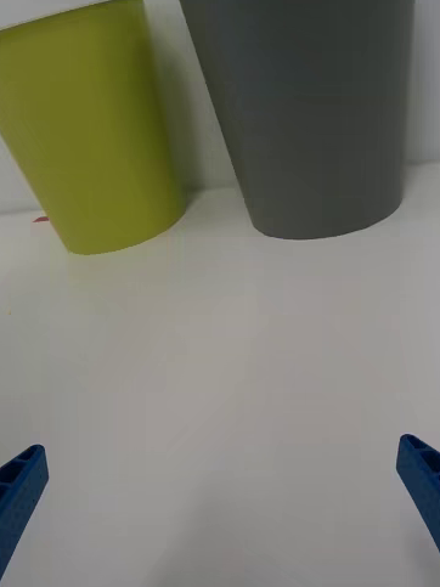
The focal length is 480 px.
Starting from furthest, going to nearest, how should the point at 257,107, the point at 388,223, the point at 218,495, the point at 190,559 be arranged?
the point at 388,223, the point at 257,107, the point at 218,495, the point at 190,559

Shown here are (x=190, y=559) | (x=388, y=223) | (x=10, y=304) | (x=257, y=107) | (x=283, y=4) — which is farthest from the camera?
(x=10, y=304)

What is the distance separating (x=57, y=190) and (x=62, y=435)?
0.302 meters

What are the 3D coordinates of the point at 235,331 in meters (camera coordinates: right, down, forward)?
(0.011, 0.029, 0.359)

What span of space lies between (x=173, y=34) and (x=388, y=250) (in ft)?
1.179

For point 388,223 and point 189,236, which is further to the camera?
point 189,236

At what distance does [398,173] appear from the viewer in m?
0.453

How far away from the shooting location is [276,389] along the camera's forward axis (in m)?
0.294

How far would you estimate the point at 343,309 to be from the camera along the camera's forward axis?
0.349 meters

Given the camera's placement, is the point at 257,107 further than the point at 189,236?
No

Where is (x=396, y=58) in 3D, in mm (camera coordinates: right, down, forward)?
(143, -189, 390)

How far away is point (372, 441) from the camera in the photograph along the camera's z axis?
0.801 ft

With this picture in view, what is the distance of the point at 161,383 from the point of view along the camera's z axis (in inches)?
12.85

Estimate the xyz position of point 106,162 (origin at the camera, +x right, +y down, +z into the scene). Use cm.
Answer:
(-11.7, -13.5, 49.7)

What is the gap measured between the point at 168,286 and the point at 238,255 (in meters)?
0.075

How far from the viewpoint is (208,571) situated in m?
0.205

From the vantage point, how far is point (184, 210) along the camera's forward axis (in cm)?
60.1

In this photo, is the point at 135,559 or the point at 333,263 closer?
the point at 135,559

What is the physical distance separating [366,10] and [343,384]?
273 mm

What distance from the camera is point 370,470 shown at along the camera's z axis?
0.230m

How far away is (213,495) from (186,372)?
10.4 centimetres

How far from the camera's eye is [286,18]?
352 millimetres

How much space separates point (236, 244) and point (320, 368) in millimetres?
215
